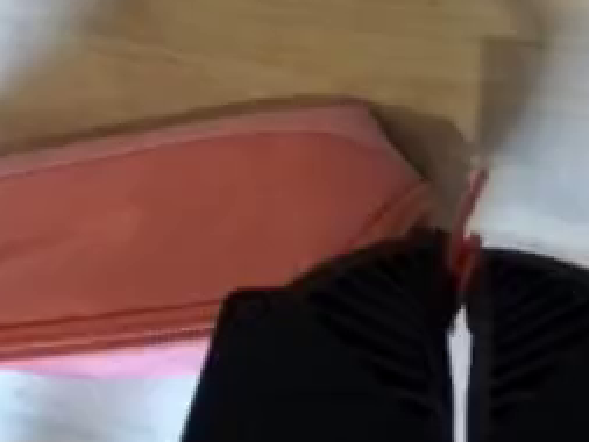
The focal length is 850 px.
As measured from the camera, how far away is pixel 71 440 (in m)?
0.442

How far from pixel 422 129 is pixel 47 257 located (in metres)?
0.121

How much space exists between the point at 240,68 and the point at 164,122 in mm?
40

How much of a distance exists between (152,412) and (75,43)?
17.6 centimetres

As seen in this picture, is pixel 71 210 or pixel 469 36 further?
pixel 71 210

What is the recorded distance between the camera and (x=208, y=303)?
0.770 feet

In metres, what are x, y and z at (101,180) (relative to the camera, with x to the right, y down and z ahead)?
(-0.060, -0.013, 0.285)

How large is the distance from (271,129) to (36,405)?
23.3 cm

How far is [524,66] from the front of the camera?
0.835 feet

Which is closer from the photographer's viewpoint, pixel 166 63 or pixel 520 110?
pixel 520 110

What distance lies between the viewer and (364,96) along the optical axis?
28.2 cm

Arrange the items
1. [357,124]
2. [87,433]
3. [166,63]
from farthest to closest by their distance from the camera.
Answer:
1. [87,433]
2. [166,63]
3. [357,124]

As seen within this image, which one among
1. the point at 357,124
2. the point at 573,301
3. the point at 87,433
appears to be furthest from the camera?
the point at 87,433

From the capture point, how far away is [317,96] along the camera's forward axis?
289 millimetres

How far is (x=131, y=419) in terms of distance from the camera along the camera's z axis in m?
0.416

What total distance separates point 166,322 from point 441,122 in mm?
107

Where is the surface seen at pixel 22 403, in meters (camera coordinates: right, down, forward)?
(-0.126, 0.086, 0.440)

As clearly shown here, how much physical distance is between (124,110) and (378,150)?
114 mm

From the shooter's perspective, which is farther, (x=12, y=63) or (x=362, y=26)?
(x=12, y=63)

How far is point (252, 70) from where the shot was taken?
0.965ft

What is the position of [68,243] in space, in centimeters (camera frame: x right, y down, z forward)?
(-6.6, 0.6, 27.1)

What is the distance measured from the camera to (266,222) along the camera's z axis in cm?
24.1

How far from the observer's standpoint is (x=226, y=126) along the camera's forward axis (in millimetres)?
284
